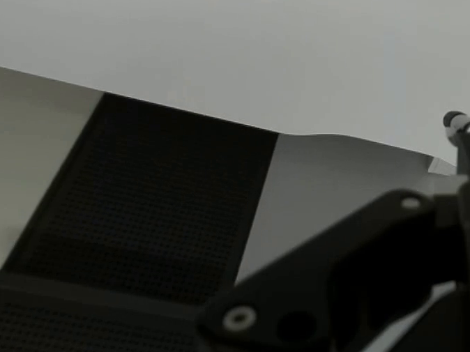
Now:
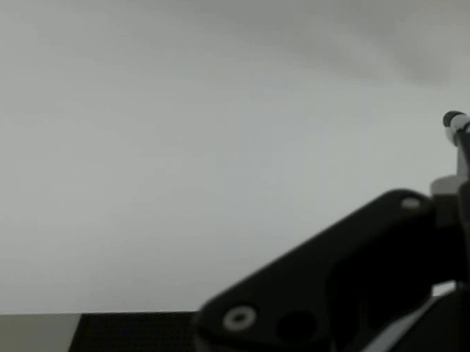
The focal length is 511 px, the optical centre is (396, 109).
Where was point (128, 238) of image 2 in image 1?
[157, 13]
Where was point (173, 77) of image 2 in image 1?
out of view
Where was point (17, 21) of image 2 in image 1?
out of view
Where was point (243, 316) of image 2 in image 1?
on the gripper
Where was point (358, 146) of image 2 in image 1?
out of view
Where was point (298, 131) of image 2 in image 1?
out of view
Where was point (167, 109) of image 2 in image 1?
out of view
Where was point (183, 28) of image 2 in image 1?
out of view
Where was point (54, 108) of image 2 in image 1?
out of view
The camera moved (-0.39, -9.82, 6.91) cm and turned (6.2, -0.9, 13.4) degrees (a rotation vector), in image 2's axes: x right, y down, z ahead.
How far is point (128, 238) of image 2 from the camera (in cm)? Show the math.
In image 1: (157, 13)
Lens distortion: small
Corrected for the turn = (157, 13) rotated by (-6.2, 0.9, -13.4) degrees = (160, 125)
Shift in y = 125 - 238 = -113 px
Pixels from centre = 125 - 109 = 16 px
Depth = (focal length · move down - pixels from centre · move ahead) / shift = (511 · (-9.82) - 16 · 6.91) / (-113) = (-5018.02 - 110.56) / (-113) = -5128.58 / (-113) = 45.4 cm
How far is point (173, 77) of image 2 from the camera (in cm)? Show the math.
In image 1: out of view, so can't triangulate
Estimated depth ≈ 32.2 cm
